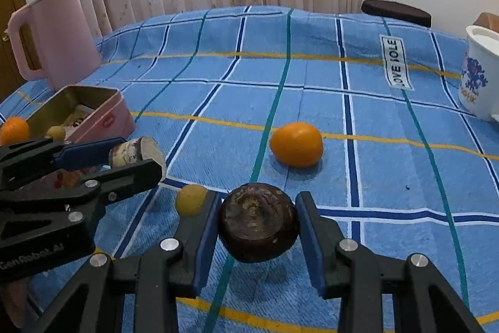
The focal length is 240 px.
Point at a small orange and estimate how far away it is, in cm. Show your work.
Position in the image: (296, 143)
Endpoints: (269, 144), (322, 144)
Span in the image = 322 - 269 = 53 px
Actual span ≈ 4.1 cm
Distance = focal length × actual span / span in the image = 240 × 4.1 / 53 = 18.6 cm
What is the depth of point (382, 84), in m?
0.27
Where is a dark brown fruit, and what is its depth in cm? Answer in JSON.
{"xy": [259, 226], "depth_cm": 10.3}
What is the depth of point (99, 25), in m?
0.83
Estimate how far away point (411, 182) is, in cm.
15.7
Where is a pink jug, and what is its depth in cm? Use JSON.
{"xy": [62, 37], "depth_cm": 34.5}
